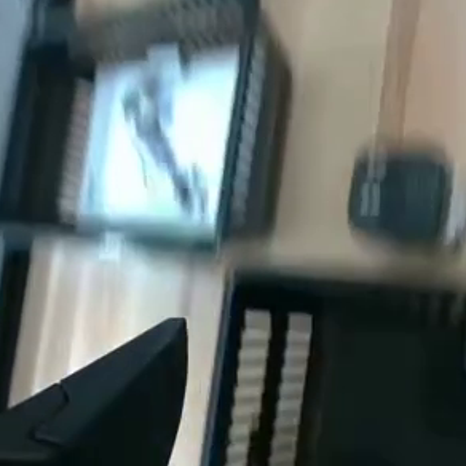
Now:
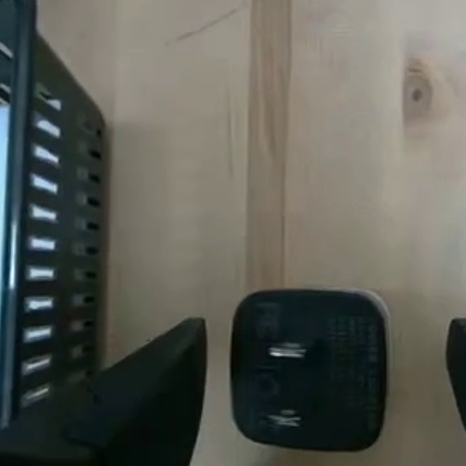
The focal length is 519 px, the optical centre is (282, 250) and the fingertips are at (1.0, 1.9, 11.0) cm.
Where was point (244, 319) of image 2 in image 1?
[361, 170]
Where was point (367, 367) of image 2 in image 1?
[434, 196]
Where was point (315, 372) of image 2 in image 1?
[401, 198]
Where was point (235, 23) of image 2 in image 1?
[382, 3]
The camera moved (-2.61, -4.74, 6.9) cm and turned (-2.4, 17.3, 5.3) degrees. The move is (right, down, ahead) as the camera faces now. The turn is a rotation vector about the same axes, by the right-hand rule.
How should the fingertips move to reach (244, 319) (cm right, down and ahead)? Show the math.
Same point in image 1: (361, 170)
Lens distortion: small
Corrected for the turn = (361, 170) rotated by (2.4, -17.3, -5.3) degrees = (194, 148)
Shift in y = 148 − 319 = -171 px
Pixels from centre = 148 − 250 = -102 px
Depth = (focal length × move down − pixels from centre × move ahead) / shift = (519 × (-4.74) − (-102) × 6.9) / (-171) = (-2460.06 − (-703.8)) / (-171) = -1756.26 / (-171) = 10.3 cm
Right of the camera = (x − centre x) × depth / focal length = (244 − 282) × 10.3 / 519 = -0.8 cm
Down from the camera = (y − centre y) × depth / focal length = (319 − 250) × 10.3 / 519 = 1.4 cm
Offset = (right, down, depth) − fingertips = (-0.8, 1.4, 10.3) − (1.0, 1.9, 11.0) = (-1.8, -0.5, -0.7) cm
If I closed now, would that point be between the fingertips? yes
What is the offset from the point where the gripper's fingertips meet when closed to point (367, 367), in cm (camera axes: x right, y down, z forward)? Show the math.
Same point in image 1: (434, 196)
Lens distortion: small
Corrected for the turn = (434, 196) rotated by (2.4, -17.3, -5.3) degrees = (267, 170)
Shift in y = 170 − 367 = -197 px
Pixels from centre = 170 − 250 = -80 px
Depth = (focal length × move down − pixels from centre × move ahead) / shift = (519 × (-4.74) − (-80) × 6.9) / (-197) = (-2460.06 − (-552)) / (-197) = -1908.06 / (-197) = 9.7 cm
Right of the camera = (x − centre x) × depth / focal length = (367 − 282) × 9.7 / 519 = 1.6 cm
Down from the camera = (y − centre y) × depth / focal length = (367 − 250) × 9.7 / 519 = 2.2 cm
Offset = (right, down, depth) − fingertips = (1.6, 2.2, 9.7) − (1.0, 1.9, 11.0) = (0.6, 0.3, -1.3) cm
If I closed now, would that point be between the fingertips? yes
